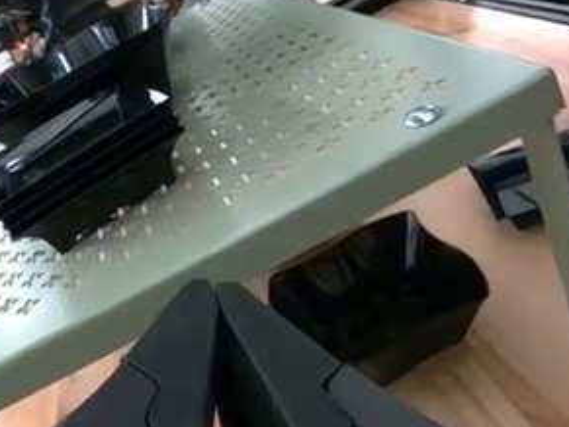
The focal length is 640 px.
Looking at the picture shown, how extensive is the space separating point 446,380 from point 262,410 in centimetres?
25.4

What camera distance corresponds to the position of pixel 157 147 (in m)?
0.207

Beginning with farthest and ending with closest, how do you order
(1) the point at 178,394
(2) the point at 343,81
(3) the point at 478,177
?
(3) the point at 478,177 → (2) the point at 343,81 → (1) the point at 178,394

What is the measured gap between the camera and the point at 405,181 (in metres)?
0.172

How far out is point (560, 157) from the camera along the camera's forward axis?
0.178 meters

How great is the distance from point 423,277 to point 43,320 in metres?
0.213

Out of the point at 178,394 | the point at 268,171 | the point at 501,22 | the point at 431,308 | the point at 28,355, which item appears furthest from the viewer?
the point at 501,22

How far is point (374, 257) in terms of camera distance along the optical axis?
353 mm

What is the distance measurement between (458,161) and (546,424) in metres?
0.155

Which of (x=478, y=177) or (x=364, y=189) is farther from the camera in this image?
(x=478, y=177)

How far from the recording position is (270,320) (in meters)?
0.090

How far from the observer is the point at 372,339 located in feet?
1.106

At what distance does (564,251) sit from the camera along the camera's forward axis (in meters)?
0.193

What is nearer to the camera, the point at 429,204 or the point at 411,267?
the point at 411,267

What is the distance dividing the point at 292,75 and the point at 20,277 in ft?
0.423

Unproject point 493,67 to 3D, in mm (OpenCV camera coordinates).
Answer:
(54, -39, 180)

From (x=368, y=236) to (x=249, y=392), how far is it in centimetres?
28.0

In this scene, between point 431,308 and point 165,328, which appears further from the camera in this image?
point 431,308

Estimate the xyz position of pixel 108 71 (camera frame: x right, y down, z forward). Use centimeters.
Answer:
(-7.5, -6.0, 26.1)

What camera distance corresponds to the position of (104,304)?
0.167 meters

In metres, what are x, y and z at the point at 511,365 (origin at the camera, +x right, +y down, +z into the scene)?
(0.099, 0.068, 0.306)

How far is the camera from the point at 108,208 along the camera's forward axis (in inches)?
8.20

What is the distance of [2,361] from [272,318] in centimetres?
10.7
